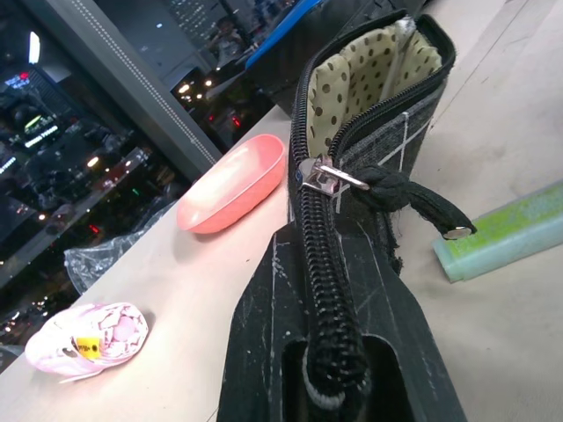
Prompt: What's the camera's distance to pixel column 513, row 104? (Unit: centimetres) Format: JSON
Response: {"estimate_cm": 23.6}

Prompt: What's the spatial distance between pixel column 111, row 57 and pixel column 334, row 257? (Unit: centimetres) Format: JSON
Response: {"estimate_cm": 69.5}

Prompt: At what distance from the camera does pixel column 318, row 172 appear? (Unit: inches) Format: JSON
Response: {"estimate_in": 3.1}

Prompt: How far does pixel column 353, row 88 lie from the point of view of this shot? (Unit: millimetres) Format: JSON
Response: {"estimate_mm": 169}

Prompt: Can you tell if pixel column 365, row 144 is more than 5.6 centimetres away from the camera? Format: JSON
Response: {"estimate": true}

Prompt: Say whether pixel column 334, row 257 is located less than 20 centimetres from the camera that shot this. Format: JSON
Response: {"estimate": true}

